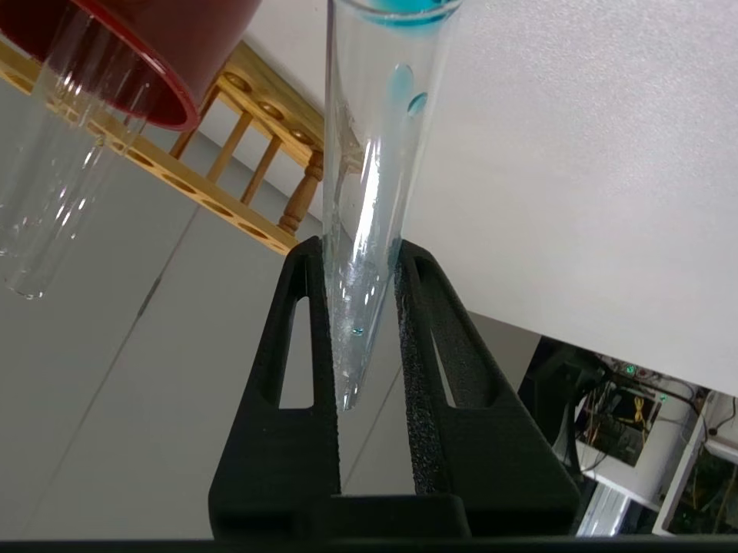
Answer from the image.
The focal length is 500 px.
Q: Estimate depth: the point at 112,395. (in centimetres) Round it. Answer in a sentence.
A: Looking through the camera, the point at 112,395 is about 50 cm away.
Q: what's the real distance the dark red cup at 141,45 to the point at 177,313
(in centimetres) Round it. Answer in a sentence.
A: The vector from the dark red cup at 141,45 to the point at 177,313 has a length of 46 cm.
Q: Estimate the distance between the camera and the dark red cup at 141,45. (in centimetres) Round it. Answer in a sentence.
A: The estimated depth of the dark red cup at 141,45 from the camera is 11 cm.
